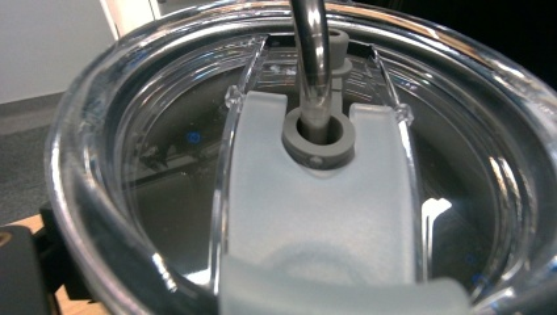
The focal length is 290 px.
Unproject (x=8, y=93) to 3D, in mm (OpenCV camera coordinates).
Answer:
(-1266, -300, 1329)

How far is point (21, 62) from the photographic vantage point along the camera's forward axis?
1.28 m

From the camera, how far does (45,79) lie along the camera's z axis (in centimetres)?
135.8

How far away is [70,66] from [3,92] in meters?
0.31

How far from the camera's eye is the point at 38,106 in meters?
1.40

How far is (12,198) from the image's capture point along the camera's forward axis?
3.404ft

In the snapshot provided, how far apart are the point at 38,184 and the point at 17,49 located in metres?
0.65

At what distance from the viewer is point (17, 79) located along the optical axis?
131.2 centimetres

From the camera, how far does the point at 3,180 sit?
109.4 centimetres

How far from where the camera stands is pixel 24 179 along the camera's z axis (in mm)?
1101

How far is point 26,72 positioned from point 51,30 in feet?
0.78

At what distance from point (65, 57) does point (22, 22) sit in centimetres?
18.0

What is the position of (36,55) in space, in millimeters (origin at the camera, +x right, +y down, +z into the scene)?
(-1106, -466, 1290)

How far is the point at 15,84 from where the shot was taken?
51.94 inches

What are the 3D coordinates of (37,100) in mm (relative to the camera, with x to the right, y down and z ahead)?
(-1188, -283, 1392)

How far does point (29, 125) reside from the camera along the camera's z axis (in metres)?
1.31

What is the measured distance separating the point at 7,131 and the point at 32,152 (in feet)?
0.72
